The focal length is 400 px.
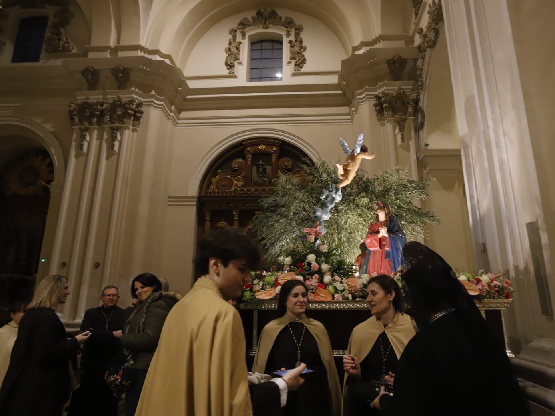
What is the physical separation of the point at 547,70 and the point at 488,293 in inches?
68.6

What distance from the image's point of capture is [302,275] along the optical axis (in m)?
4.22

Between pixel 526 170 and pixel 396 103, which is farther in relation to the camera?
pixel 396 103

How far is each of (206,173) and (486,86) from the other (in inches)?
292

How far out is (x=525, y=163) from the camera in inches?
116

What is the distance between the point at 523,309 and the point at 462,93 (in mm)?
2332

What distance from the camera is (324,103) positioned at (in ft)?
32.9

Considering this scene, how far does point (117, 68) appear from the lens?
9.18 meters

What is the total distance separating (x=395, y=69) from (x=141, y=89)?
19.0 feet

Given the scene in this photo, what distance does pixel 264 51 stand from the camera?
1109 centimetres

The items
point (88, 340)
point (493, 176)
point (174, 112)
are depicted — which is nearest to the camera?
point (493, 176)

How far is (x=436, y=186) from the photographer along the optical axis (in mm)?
8052

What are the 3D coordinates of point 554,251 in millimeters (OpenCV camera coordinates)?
(1888, 296, 2659)

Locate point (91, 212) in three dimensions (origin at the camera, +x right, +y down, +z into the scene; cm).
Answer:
(-394, 10, 856)

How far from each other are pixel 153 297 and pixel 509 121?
3.20 m

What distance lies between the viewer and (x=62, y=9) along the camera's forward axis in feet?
35.0

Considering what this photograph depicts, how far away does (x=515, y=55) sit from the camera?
3044 millimetres

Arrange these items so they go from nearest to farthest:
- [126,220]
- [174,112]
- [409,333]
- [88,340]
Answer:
[409,333], [88,340], [126,220], [174,112]

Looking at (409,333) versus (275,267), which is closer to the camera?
(409,333)

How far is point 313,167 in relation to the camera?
8543 millimetres

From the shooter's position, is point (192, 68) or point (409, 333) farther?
point (192, 68)

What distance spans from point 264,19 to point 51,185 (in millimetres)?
6987

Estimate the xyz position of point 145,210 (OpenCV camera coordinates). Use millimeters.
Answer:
(-2887, 49, 8820)
